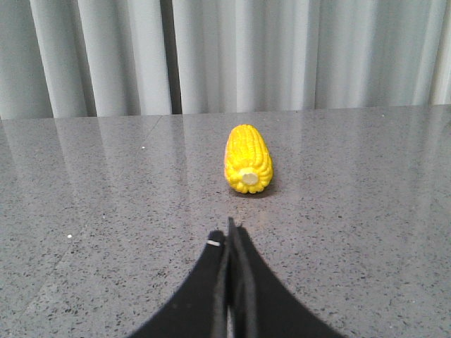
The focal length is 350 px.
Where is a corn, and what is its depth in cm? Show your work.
Location: (248, 157)
Edges: (224, 158), (271, 158)
Apparent size = 271 − 224 = 47 px
Actual size ≈ 5.1 cm
Distance = focal length × actual size ÷ apparent size = 350 × 5.1 ÷ 47 = 38.0 cm
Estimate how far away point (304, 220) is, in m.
0.318
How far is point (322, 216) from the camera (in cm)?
32.2
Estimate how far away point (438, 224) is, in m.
0.304
